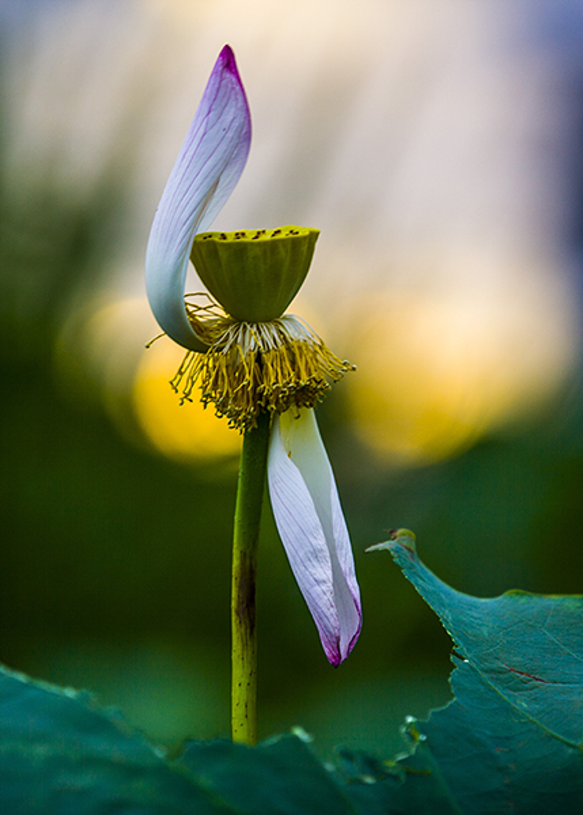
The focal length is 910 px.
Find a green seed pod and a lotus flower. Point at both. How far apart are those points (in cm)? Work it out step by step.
Green seed pod: at (254, 269), depth ≈ 28.6 cm
Lotus flower: at (254, 345), depth ≈ 29.9 cm
Difference across the image ≈ 2.3 cm
Depth difference = 29.9 - 28.6 = 1.3 cm
Total distance = sqrt(difference across the image^2 + depth difference^2) = sqrt(2.3^2 + 1.3^2) = 2.6 cm
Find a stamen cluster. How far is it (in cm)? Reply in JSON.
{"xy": [257, 367], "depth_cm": 30.2}
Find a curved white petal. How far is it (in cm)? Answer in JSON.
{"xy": [197, 194], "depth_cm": 26.1}
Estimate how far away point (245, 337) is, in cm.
30.3
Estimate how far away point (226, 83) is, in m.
0.254
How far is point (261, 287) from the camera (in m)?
0.292
